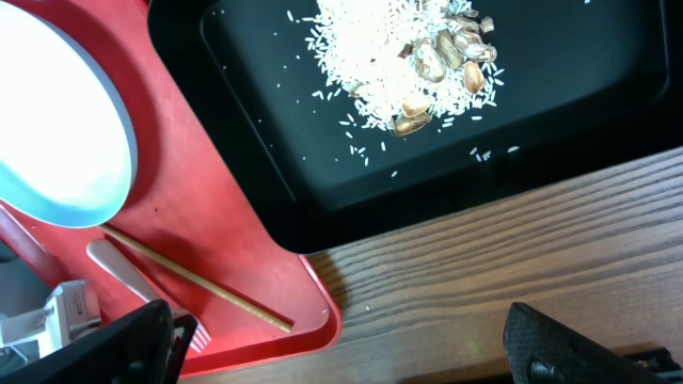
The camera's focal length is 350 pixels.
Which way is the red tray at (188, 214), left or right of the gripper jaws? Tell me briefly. Should be left.
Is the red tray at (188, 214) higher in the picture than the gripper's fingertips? Yes.
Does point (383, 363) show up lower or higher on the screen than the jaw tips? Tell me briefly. In the photo, point (383, 363) appears lower than the jaw tips.
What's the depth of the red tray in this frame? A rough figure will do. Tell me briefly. 306 mm, roughly.
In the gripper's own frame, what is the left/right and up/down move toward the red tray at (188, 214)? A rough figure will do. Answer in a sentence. Shift 134 mm to the left and 75 mm down.
